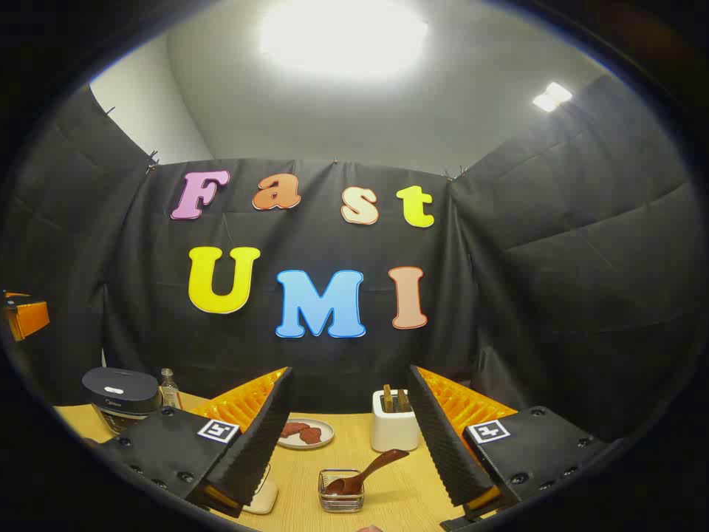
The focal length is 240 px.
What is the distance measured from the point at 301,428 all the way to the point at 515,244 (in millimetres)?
1080

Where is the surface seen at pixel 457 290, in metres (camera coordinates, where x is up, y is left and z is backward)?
(-0.124, -0.473, -1.012)

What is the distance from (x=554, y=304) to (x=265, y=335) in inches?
43.01

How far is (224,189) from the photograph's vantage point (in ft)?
3.171

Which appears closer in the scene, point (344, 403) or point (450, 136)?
point (344, 403)

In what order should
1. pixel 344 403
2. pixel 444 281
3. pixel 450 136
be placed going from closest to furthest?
pixel 344 403, pixel 444 281, pixel 450 136

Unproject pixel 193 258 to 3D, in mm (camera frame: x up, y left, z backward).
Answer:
(37, 693, -848)

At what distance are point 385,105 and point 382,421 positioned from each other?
2.638 metres

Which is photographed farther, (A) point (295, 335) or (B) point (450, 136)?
(B) point (450, 136)

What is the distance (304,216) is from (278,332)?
58.5 centimetres

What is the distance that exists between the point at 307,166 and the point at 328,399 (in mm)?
1249

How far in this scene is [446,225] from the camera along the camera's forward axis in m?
1.143

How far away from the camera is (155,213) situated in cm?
82.3

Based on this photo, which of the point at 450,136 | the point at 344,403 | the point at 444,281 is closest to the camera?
the point at 344,403

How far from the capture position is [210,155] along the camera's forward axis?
2.504 m

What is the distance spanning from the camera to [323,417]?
676 millimetres

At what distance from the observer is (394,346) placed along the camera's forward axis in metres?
0.944

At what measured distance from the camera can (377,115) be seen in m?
1.991

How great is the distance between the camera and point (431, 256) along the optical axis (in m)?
1.087

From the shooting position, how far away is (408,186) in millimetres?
1203

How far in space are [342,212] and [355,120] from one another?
178.6 cm

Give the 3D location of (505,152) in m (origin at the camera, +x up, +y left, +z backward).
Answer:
(0.668, -0.779, -0.903)
